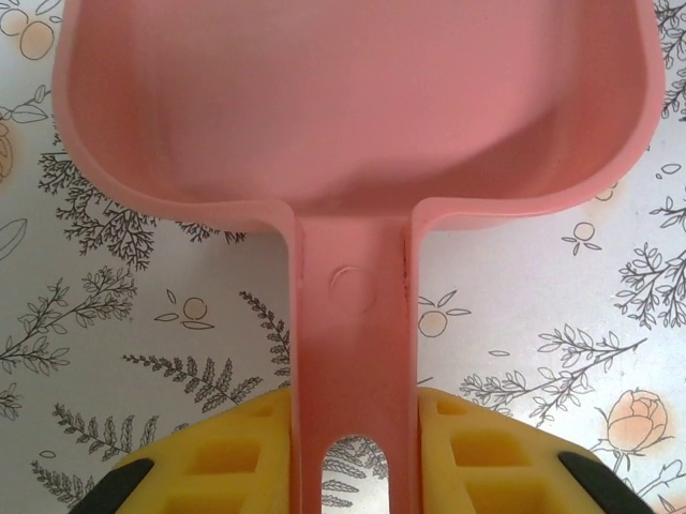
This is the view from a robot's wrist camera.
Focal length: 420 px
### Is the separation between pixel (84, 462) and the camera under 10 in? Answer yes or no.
yes

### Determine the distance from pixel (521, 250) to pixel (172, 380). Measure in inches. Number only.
4.5

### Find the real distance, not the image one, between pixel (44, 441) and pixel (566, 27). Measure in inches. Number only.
8.0

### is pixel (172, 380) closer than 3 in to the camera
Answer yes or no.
no

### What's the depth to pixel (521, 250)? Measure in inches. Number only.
4.9

